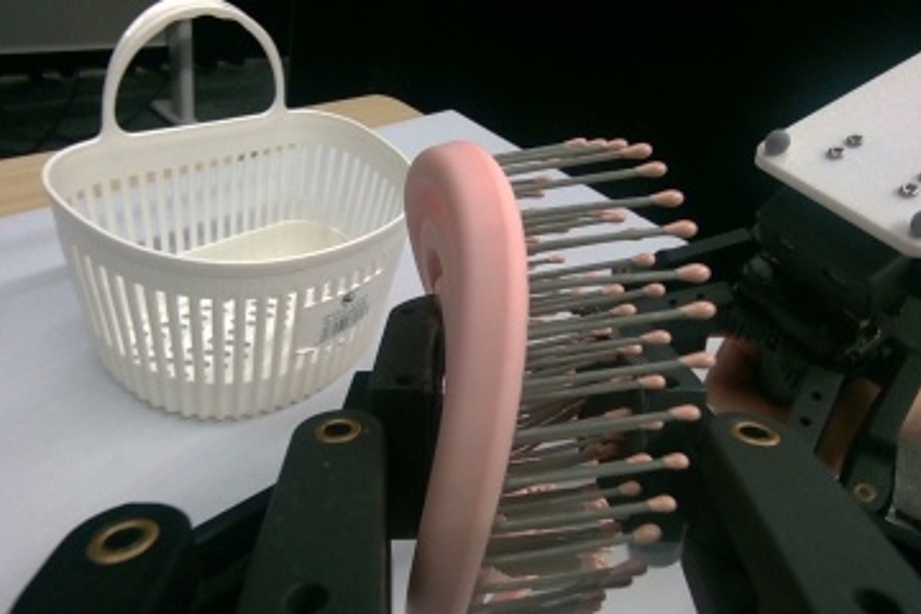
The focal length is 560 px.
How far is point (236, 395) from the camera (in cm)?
25.3
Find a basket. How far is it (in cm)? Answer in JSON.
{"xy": [228, 280], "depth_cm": 20.3}
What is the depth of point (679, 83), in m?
1.195
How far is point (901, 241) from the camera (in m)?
0.145
